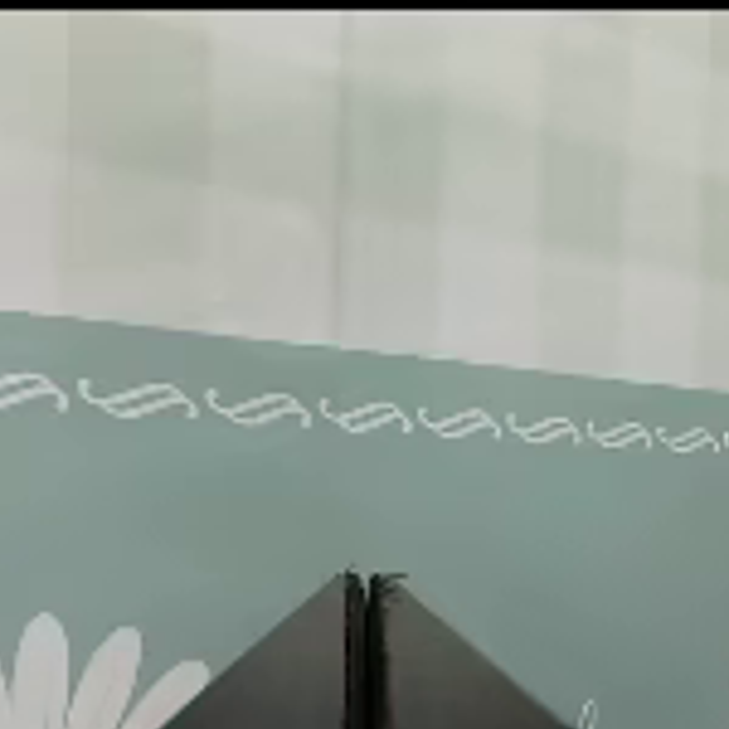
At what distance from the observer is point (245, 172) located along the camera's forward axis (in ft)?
1.02

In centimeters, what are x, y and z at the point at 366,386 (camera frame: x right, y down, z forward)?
(0.1, 0.6, 32.9)

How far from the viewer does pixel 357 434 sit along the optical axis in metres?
0.33

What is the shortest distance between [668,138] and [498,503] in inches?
5.72

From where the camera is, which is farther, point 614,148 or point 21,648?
point 614,148

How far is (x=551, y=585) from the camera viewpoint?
36.5 centimetres

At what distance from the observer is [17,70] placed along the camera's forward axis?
10.93 inches

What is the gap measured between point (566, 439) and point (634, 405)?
34mm

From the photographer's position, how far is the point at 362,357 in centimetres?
32.9

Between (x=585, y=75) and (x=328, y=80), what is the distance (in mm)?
101

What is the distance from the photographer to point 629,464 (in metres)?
0.39

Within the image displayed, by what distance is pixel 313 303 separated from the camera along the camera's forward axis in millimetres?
321

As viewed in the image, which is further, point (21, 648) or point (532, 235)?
point (532, 235)

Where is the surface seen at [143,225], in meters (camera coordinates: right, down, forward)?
(-0.055, -0.034, 0.294)

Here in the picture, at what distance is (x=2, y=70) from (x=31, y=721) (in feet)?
0.50

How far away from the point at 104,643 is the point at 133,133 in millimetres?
126

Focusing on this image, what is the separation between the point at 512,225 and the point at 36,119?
0.15m

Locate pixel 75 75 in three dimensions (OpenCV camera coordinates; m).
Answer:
(-0.069, -0.069, 0.286)

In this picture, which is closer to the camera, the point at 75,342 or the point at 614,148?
the point at 75,342

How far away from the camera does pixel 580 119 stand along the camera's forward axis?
0.38m

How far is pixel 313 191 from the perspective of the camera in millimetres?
323
